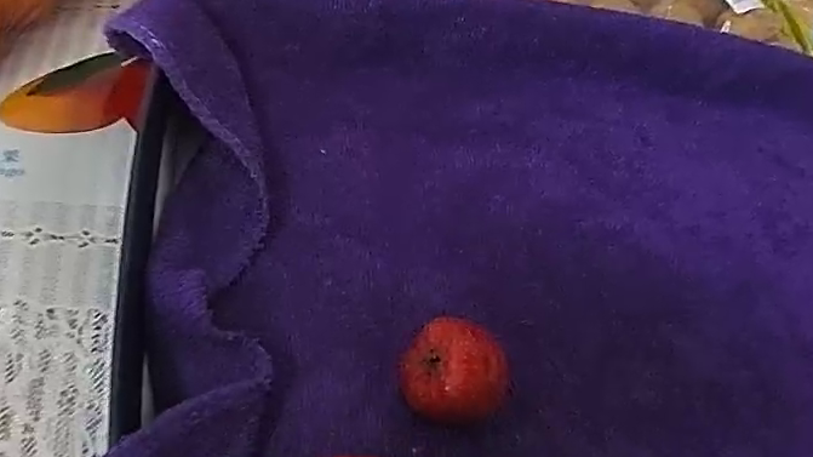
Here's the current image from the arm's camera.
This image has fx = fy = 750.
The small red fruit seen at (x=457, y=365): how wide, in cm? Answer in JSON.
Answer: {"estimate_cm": 2.5}
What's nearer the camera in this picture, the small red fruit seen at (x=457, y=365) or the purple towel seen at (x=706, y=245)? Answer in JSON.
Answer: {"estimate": "small red fruit"}
